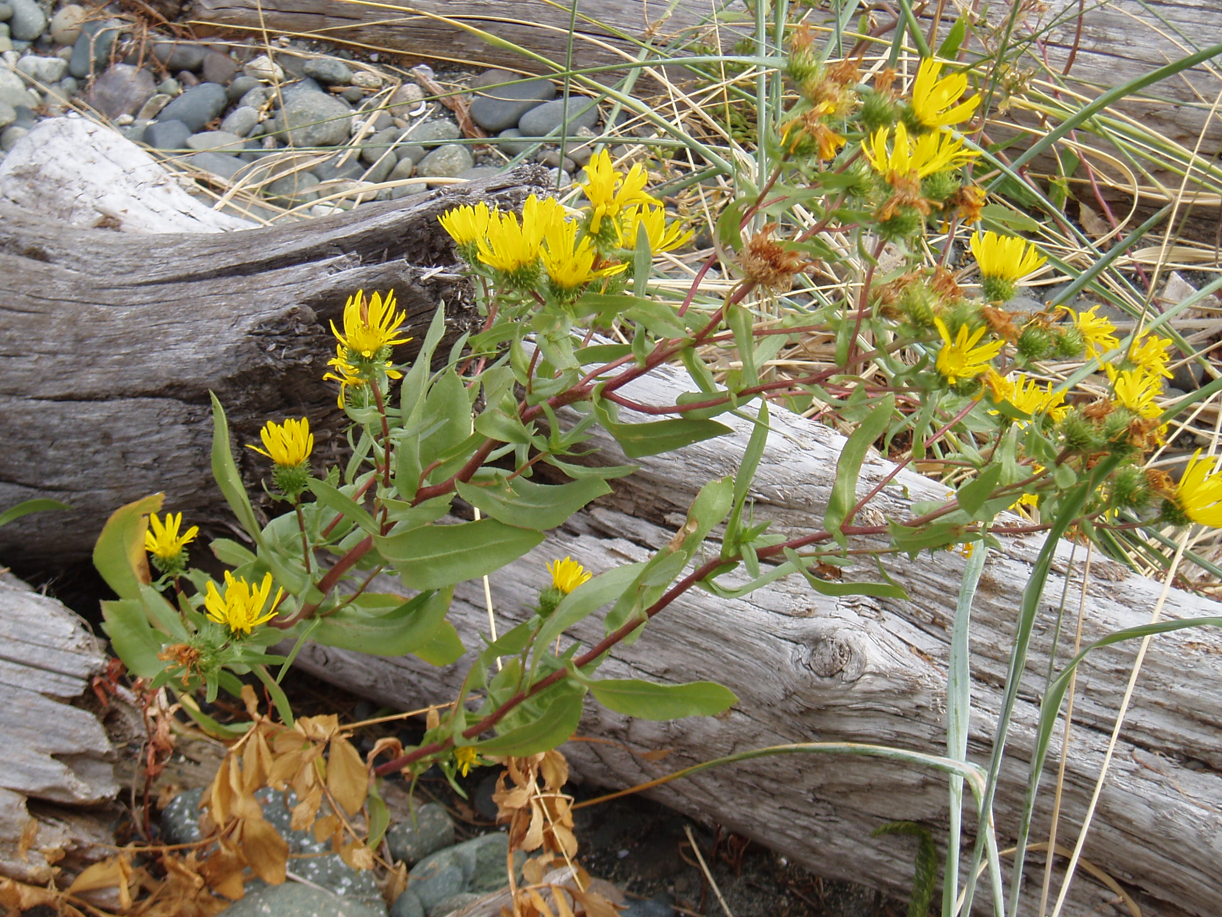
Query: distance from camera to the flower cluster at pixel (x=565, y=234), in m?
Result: 0.464 metres.
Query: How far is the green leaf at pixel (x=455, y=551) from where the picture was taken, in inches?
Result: 21.0 inches.
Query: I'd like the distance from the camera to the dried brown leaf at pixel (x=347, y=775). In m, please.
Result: 0.591 metres.
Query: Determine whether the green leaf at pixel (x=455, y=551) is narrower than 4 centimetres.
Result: Yes.
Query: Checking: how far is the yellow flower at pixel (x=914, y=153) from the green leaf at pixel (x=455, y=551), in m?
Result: 0.246 metres.
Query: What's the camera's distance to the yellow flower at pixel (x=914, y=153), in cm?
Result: 45.8 centimetres.
